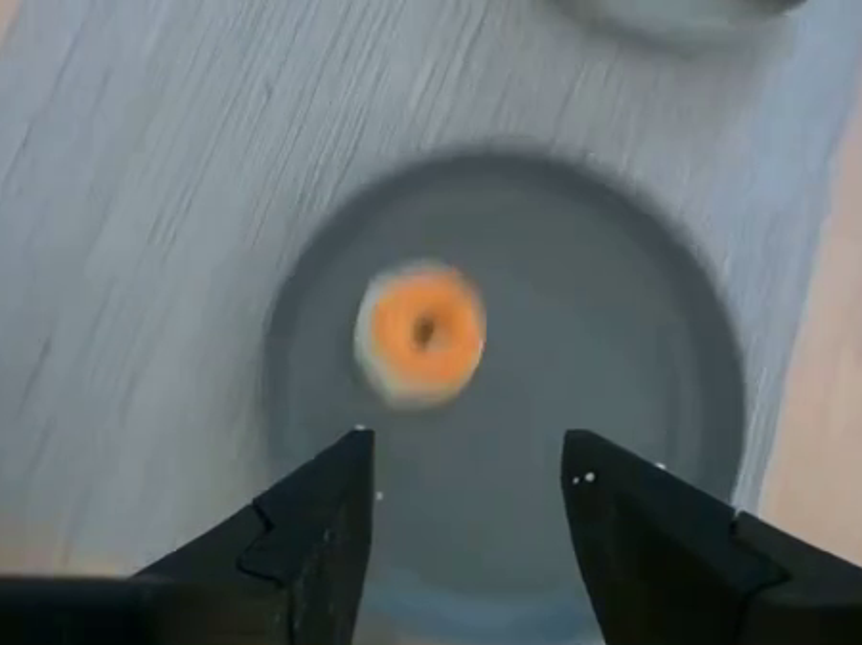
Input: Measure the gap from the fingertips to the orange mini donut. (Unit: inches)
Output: 5.3 inches
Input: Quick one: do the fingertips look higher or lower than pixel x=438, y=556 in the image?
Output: higher
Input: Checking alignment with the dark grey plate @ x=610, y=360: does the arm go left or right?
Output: right
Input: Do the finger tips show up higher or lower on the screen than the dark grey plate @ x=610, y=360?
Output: lower
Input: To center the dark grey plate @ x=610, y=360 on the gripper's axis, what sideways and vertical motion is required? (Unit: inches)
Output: right: 3.3 inches; down: 1.7 inches
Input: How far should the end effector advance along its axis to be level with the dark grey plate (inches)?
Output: 6.3 inches
